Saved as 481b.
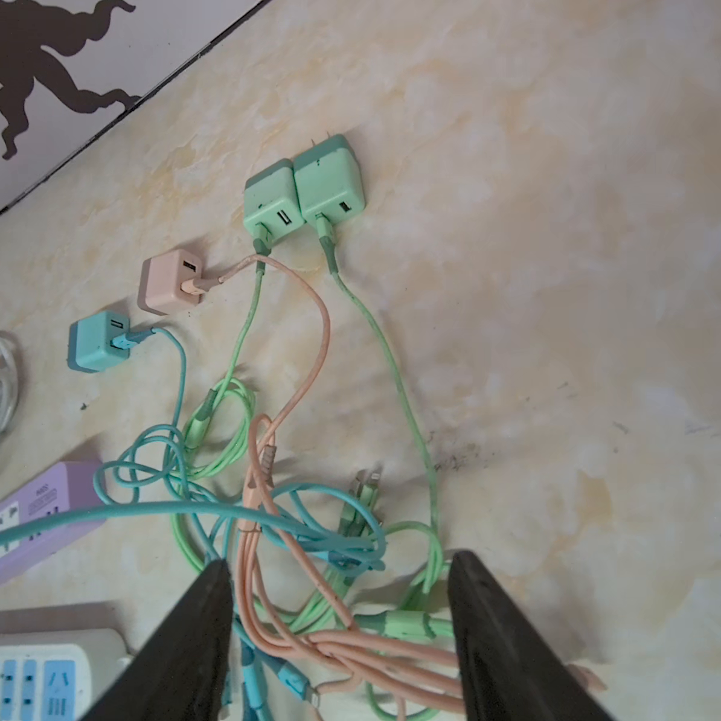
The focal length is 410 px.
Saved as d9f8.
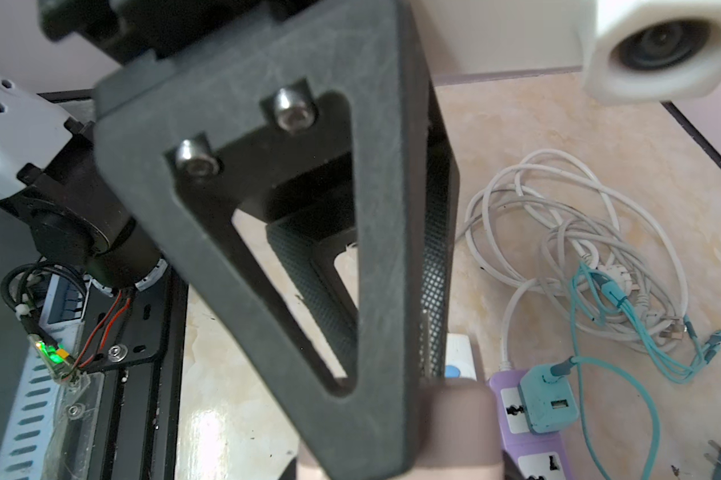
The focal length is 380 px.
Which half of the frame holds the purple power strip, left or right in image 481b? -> Left.
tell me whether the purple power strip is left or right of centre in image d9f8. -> Right.
